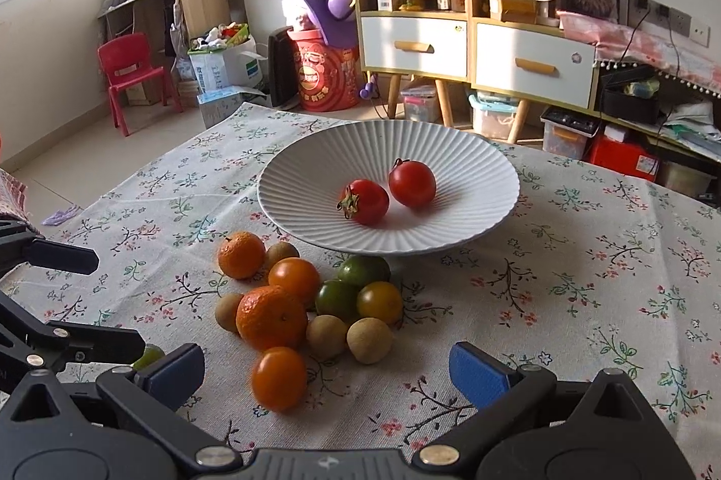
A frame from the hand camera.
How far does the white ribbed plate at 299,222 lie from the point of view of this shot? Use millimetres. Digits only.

265

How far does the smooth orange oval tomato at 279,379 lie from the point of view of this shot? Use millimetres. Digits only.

187

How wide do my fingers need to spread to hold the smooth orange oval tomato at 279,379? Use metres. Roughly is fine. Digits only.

0.03

